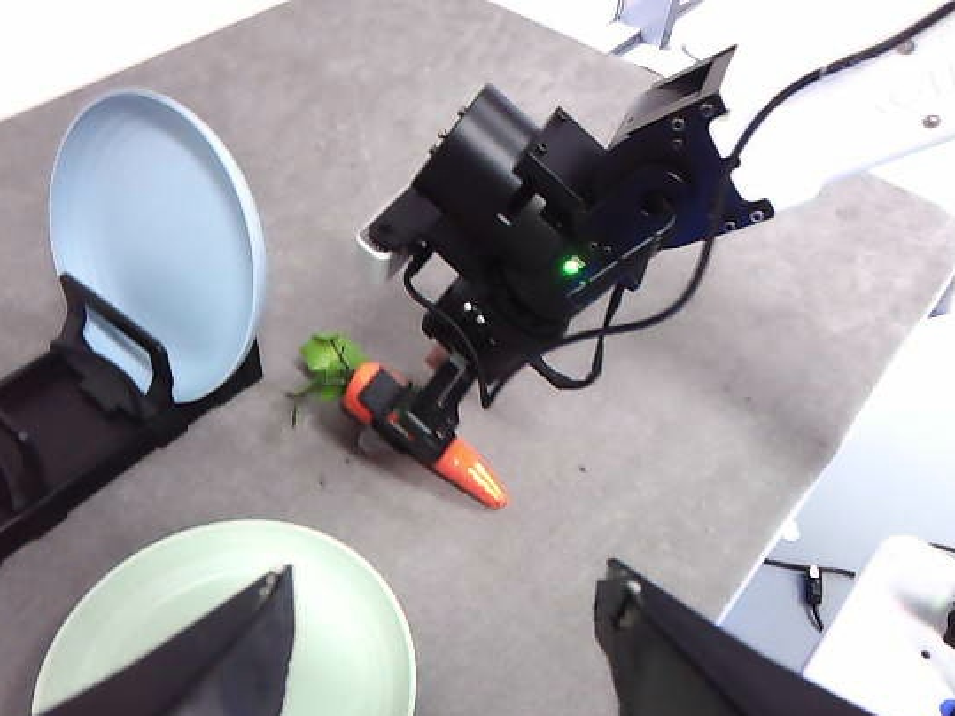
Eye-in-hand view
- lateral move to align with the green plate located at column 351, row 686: left by 2.2 in
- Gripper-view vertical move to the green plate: down
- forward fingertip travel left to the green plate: 10.2 in
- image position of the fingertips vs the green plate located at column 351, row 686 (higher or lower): higher
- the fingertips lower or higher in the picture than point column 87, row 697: higher
